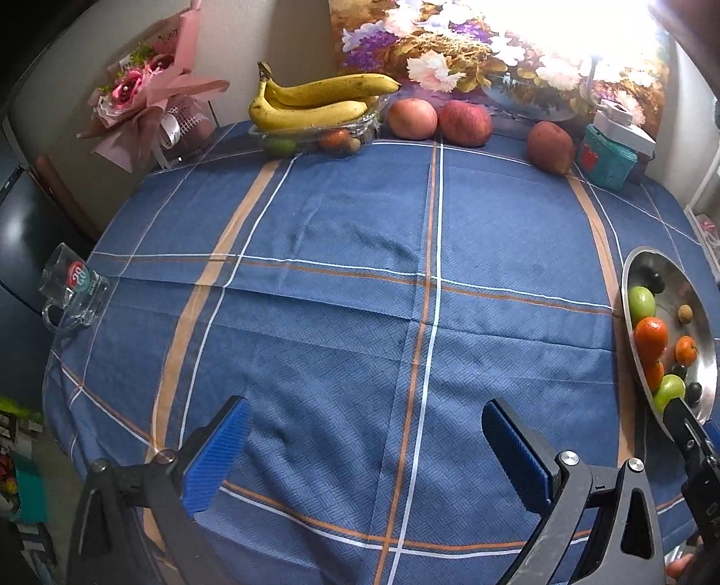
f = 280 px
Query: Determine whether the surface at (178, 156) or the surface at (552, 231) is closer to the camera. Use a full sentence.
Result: The surface at (178, 156) and the surface at (552, 231) differ in depth, and the closer of them is the surface at (552, 231).
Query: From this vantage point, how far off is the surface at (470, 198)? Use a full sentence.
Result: The z-distance from the camera to the surface at (470, 198) is 10.6 inches.
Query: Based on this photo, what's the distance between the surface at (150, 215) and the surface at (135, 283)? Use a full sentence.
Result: In the real scene, the surface at (150, 215) and the surface at (135, 283) are separated by 6.1 inches, point to point.
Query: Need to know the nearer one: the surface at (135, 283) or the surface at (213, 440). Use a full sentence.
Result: The surface at (135, 283) and the surface at (213, 440) differ in depth, and the closer of them is the surface at (213, 440).
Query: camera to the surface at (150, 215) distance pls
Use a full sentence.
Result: Looking through the camera, the surface at (150, 215) is about 13.5 inches away.
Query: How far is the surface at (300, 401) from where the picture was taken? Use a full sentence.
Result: From the lens, the surface at (300, 401) is about 7.7 inches away.
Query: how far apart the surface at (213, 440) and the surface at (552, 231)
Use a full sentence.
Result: distance from the surface at (213, 440) to the surface at (552, 231) is roughly 13.0 inches
